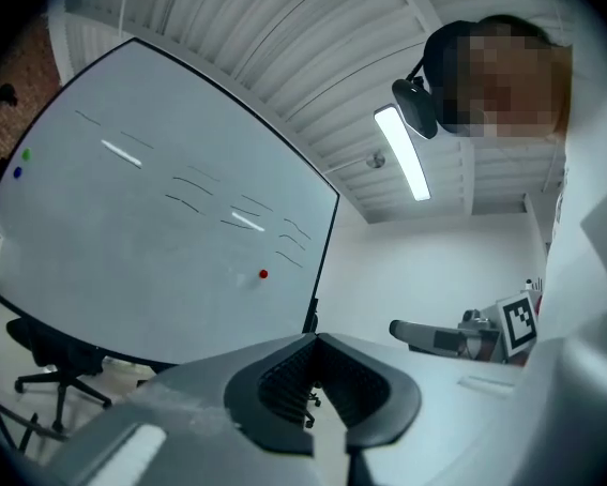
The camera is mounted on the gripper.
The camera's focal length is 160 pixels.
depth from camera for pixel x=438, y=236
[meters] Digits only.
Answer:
1.8
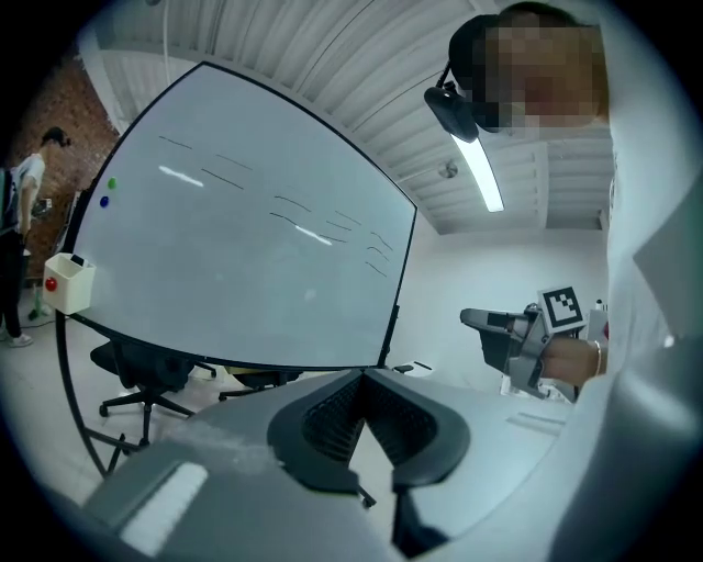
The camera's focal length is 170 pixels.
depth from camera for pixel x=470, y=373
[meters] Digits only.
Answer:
1.5
